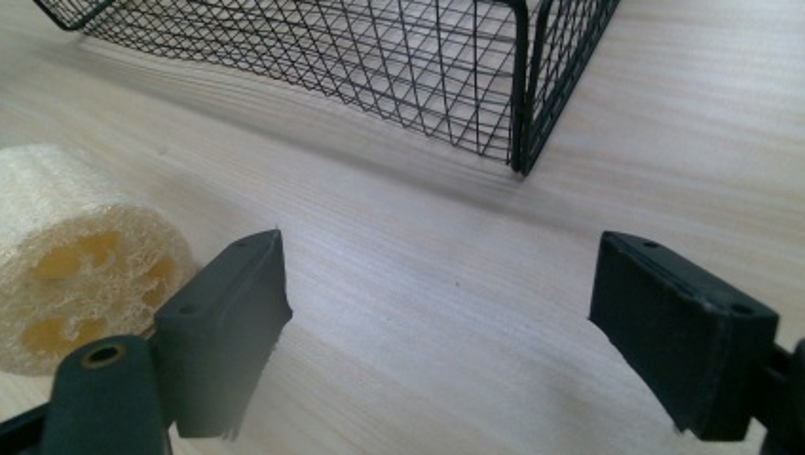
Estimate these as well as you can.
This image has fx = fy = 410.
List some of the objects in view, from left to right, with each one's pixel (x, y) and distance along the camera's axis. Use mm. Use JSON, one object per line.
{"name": "beige loofah sponge", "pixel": [82, 260], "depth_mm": 134}
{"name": "black wire basket", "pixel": [494, 78], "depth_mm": 203}

